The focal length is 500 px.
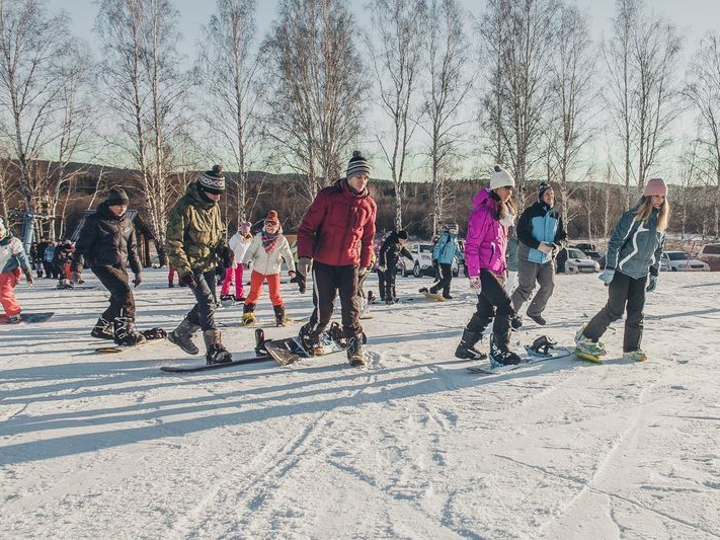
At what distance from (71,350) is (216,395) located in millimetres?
2756

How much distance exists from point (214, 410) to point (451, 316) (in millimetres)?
5174

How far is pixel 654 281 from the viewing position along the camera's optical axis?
5069mm

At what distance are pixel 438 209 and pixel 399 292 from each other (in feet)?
41.3

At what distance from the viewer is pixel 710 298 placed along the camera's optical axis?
1009cm

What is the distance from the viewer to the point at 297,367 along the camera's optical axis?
15.9 ft

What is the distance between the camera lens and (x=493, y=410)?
351 centimetres

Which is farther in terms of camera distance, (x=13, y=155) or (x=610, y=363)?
(x=13, y=155)

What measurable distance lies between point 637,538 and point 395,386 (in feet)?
7.65

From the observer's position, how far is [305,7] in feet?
69.6

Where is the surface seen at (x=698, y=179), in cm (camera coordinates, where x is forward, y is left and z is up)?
(2966, -2040, 544)

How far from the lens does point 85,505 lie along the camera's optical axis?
231 centimetres

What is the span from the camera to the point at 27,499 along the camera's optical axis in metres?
2.36

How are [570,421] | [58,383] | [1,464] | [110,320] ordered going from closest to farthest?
[1,464] < [570,421] < [58,383] < [110,320]

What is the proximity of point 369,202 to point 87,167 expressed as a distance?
120 feet

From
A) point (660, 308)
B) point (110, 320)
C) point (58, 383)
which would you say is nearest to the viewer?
point (58, 383)

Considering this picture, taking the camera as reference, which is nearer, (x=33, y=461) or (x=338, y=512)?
(x=338, y=512)

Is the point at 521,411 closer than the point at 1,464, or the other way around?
the point at 1,464

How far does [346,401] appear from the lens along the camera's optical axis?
3780 mm

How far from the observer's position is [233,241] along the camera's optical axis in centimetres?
975

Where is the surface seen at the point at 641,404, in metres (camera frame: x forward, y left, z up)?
(3.59, -2.05, -0.98)

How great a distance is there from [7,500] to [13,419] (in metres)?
1.28

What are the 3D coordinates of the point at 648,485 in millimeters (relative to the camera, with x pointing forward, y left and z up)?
(2390, -1400, -1046)
